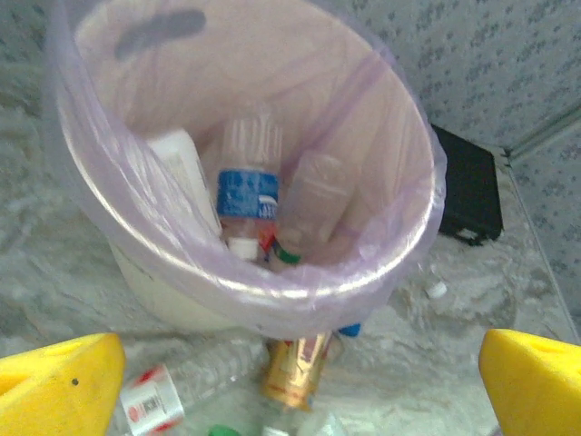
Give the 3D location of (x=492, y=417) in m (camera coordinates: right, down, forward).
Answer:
(0.313, 0.315, 0.557)

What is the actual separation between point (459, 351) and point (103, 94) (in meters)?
0.611

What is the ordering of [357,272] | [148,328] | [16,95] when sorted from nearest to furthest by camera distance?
[357,272] < [148,328] < [16,95]

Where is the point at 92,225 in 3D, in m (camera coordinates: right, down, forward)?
(-0.258, 0.009, 0.450)

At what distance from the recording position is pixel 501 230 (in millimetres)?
649

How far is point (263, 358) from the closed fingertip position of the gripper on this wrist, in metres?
0.363

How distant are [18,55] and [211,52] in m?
0.373

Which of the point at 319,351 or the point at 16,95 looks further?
the point at 16,95

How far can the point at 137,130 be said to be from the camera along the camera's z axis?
13.55 inches

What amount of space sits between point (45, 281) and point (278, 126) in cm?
32.0

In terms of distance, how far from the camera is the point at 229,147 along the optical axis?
35.7cm

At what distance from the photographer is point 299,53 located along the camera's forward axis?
1.124 feet

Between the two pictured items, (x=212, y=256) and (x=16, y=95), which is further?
(x=16, y=95)

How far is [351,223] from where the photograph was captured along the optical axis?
1.187ft

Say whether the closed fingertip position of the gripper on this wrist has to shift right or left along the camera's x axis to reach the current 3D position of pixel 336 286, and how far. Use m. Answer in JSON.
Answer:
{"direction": "right", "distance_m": 0.022}

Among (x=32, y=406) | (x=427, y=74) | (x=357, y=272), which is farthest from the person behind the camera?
(x=427, y=74)

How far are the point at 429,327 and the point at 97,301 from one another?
0.491 metres

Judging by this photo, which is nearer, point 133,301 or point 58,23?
point 58,23

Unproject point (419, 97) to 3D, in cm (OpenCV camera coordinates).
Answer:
(24.8, -23.9, 70.2)

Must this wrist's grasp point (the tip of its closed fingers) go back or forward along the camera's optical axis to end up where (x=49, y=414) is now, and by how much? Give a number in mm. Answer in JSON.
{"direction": "back", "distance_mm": 25}

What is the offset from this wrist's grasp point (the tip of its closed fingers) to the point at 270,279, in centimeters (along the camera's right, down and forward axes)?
(-1.5, -0.3, 9.8)

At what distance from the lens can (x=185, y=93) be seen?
36.0 cm

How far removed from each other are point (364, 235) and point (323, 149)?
16.1 centimetres

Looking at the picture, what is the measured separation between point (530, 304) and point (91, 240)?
77.4cm

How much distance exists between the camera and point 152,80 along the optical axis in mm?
315

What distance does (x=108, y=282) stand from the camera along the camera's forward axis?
431mm

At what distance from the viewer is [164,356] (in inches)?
16.58
